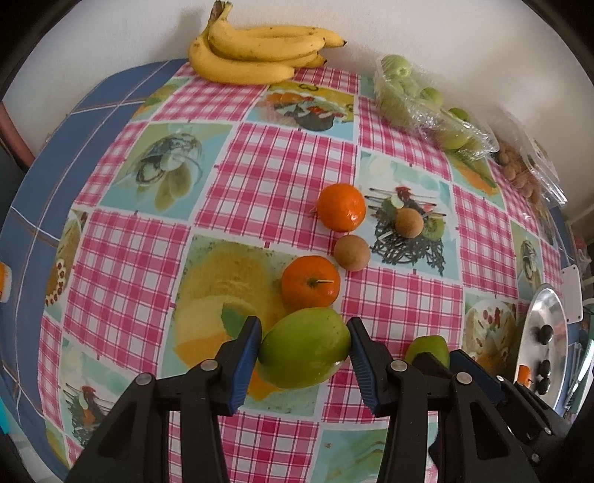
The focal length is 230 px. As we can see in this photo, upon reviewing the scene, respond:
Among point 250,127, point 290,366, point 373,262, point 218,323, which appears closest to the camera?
point 290,366

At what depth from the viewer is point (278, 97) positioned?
22.5 centimetres

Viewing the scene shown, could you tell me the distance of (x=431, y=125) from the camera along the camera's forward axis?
203mm

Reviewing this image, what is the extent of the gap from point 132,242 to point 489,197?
0.413 meters

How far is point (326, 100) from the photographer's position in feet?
0.775

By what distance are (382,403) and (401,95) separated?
267 millimetres

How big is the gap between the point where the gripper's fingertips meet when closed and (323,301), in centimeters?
1.9

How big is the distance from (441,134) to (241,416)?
0.357 m

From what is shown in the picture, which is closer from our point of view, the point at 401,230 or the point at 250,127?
the point at 401,230

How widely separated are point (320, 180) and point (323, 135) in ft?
0.198

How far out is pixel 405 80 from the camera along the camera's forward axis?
0.216m

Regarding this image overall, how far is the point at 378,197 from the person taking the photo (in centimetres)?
19.5

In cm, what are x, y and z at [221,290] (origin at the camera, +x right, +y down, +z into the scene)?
(-5.7, 2.1, 15.4)

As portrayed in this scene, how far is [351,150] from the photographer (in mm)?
207

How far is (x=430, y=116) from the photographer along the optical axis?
0.619 feet

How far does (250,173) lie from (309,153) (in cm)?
5.9

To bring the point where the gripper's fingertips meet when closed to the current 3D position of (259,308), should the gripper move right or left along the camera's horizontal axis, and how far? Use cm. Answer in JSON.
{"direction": "left", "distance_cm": 2.9}

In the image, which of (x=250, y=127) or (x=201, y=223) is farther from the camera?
(x=250, y=127)

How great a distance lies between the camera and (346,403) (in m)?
0.140

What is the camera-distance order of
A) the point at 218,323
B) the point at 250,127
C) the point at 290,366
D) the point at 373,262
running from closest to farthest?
the point at 290,366
the point at 218,323
the point at 373,262
the point at 250,127

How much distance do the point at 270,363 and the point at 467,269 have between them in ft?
0.682

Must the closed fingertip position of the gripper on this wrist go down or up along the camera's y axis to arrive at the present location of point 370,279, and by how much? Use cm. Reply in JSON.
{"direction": "up", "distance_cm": 2.0}

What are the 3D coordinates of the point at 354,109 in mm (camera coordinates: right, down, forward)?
(68, -194, 238)

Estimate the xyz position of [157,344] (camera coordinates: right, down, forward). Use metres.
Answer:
(-0.105, 0.060, 0.135)

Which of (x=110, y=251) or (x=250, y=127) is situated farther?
(x=250, y=127)

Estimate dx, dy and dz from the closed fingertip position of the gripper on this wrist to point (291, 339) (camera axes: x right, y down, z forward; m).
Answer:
(-0.004, 0.001, -0.030)

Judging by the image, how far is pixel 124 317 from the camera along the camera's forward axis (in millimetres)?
136
